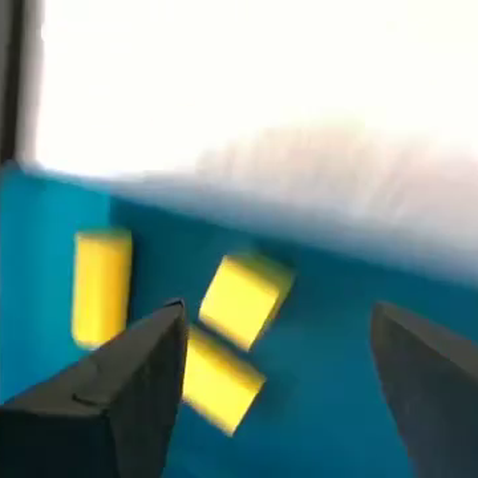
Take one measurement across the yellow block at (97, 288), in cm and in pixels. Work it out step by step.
Real size: about 3.2 cm
Edge pixels: (73, 287), (127, 290)
Size in pixels = sqrt((127 - 73)^2 + (290 - 287)^2) = 54 px
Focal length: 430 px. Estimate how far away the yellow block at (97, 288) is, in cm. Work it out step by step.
Depth = focal length * real size / size in pixels = 430 * 3.2 / 54 = 25.5 cm
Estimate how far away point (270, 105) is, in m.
0.22
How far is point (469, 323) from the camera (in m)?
0.20
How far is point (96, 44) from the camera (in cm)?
24.8
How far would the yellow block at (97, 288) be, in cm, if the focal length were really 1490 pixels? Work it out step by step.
Depth = focal length * real size / size in pixels = 1490 * 3.2 / 54 = 88.3 cm
